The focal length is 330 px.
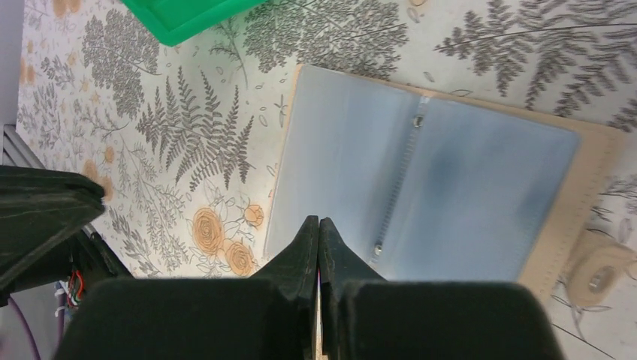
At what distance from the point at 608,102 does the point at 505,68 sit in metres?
0.041

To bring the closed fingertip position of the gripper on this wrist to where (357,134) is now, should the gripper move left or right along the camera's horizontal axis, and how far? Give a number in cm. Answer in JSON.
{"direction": "right", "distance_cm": 2.1}

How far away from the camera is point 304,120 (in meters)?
0.207

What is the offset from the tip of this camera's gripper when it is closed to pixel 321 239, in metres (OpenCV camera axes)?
(0.001, 0.001, -0.040)

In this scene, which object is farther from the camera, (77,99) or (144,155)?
(77,99)

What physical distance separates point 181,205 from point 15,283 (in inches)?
9.15

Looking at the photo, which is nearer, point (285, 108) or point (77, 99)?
point (285, 108)

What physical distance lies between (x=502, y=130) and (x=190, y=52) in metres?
0.237

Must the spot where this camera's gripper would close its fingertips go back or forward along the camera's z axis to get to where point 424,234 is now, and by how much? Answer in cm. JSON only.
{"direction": "forward", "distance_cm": 2.1}

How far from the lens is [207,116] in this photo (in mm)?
257

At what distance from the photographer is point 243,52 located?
0.231 meters

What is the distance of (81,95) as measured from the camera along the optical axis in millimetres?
377

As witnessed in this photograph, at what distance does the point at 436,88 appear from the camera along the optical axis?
16.2cm

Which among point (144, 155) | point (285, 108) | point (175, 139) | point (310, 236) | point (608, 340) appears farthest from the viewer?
point (144, 155)

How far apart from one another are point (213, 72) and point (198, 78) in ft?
0.061

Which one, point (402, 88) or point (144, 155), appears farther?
point (144, 155)

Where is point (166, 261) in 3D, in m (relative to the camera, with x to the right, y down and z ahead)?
(-0.147, 0.073, 0.305)

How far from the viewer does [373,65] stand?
17.9cm

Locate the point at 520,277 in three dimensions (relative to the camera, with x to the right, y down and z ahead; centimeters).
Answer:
(9.2, 4.3, 14.8)

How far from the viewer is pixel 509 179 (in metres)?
0.148

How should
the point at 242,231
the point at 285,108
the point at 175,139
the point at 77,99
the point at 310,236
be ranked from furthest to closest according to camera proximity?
the point at 77,99 → the point at 175,139 → the point at 242,231 → the point at 285,108 → the point at 310,236

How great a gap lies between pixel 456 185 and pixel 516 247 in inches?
1.51

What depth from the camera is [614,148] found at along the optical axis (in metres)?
0.127

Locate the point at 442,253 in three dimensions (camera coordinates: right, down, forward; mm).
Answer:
(62, 36, 166)

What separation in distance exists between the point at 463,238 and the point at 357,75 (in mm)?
105

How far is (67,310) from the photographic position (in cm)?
44.1

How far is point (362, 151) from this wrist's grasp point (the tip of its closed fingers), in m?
0.058
